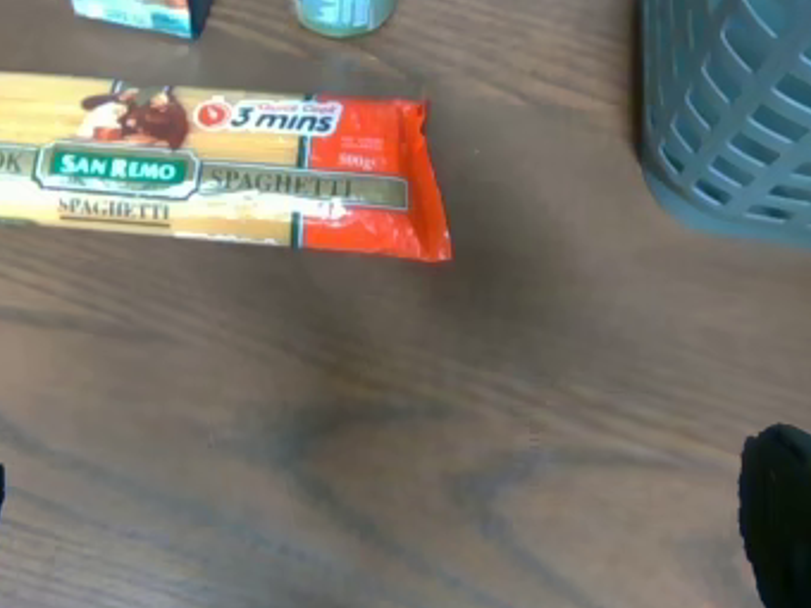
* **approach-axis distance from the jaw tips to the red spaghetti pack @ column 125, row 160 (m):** 0.279
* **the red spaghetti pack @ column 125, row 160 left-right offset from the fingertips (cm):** left 11.9
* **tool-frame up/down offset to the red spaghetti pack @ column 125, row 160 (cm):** down 8.3
